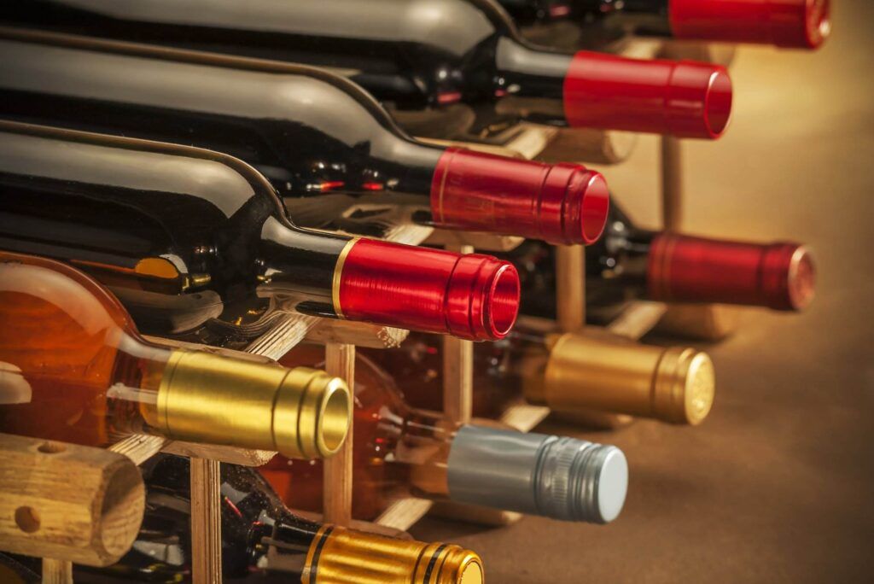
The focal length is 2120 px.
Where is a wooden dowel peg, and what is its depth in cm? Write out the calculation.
Position in the image: (343, 457)
Edge pixels: (338, 524), (341, 344)
Apparent span = √((341 - 338)² + (524 - 344)²) = 180 px
Real span ≈ 6.4 cm
Distance = focal length · real span / apparent span = 2120 · 6.4 / 180 = 75.4 cm
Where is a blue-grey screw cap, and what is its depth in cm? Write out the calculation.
Position in the image: (537, 474)
Edge pixels: (449, 460), (626, 487)
Apparent span = √((626 - 449)² + (487 - 460)²) = 179 px
Real span ≈ 6.3 cm
Distance = focal length · real span / apparent span = 2120 · 6.3 / 179 = 74.6 cm
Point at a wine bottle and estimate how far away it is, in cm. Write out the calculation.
Position in the image: (454, 461)
Edge pixels: (270, 461), (625, 487)
Apparent span = √((625 - 270)² + (487 - 461)²) = 356 px
Real span ≈ 12.8 cm
Distance = focal length · real span / apparent span = 2120 · 12.8 / 356 = 76.2 cm
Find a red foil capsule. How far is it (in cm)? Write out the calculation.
Position in the image: (427, 290)
Edge pixels: (335, 277), (517, 302)
Apparent span = √((517 - 335)² + (302 - 277)²) = 184 px
Real span ≈ 5.6 cm
Distance = focal length · real span / apparent span = 2120 · 5.6 / 184 = 64.5 cm
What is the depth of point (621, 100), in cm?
77.3
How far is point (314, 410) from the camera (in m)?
0.600
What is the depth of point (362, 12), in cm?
79.2
